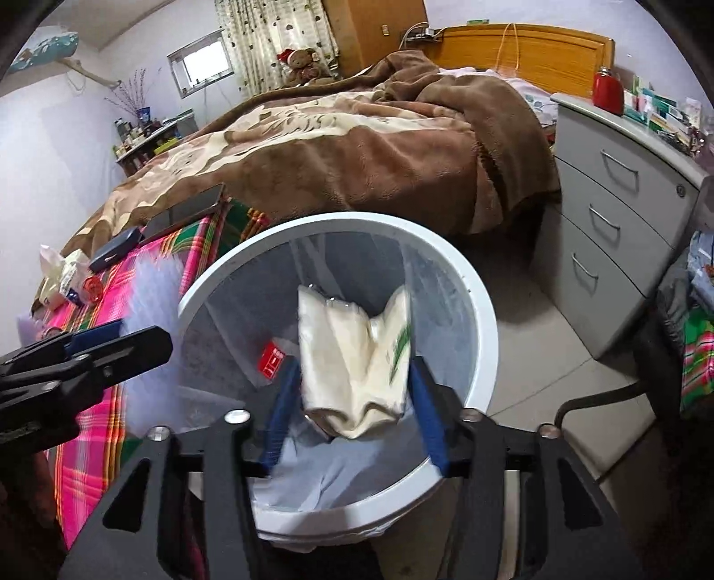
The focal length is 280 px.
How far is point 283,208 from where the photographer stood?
514mm

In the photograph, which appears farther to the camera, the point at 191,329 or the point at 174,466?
the point at 191,329

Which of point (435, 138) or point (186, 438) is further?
point (435, 138)

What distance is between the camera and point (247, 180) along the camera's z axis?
0.512 meters

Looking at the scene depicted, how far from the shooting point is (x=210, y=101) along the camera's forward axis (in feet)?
6.000

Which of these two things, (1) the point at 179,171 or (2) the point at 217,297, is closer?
(2) the point at 217,297

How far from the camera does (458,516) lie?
1.72 inches

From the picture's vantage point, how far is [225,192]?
364 millimetres

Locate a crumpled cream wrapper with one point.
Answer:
(357, 357)

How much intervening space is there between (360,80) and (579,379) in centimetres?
155.3

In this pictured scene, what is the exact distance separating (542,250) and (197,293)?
821mm

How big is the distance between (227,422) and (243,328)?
0.628 ft

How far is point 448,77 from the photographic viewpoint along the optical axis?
608mm

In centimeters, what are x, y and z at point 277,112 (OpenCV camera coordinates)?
(-35.0, -89.2, 108.4)

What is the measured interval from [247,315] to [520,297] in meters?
0.757

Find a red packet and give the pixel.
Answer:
(272, 359)

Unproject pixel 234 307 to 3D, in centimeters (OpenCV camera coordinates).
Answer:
(-10.8, 1.1, 24.1)

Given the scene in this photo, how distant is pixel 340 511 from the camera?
9.0cm

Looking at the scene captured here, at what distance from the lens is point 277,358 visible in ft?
0.764
